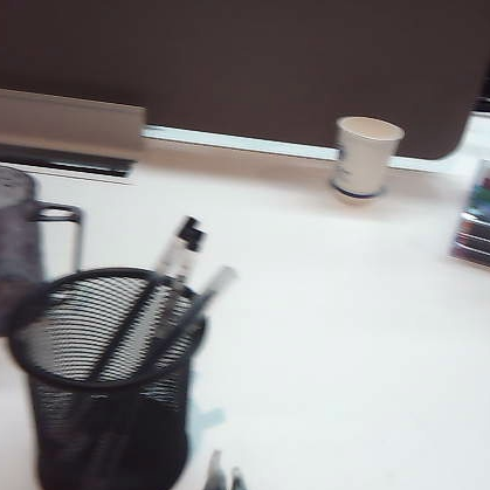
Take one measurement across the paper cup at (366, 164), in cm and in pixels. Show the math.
Actual span ≈ 9.7 cm
Edges: (363, 199), (371, 118)
Span in pixels = √((371 - 363)² + (199 - 118)²) = 81 px
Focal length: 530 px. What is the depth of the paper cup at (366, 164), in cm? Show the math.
Depth = focal length × actual span / span in pixels = 530 × 9.7 / 81 = 63.5 cm
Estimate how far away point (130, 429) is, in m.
0.244
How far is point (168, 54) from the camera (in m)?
0.659
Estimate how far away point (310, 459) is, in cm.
31.9
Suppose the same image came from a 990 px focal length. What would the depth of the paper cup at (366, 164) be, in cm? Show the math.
Depth = focal length × actual span / span in pixels = 990 × 9.7 / 81 = 118.6 cm
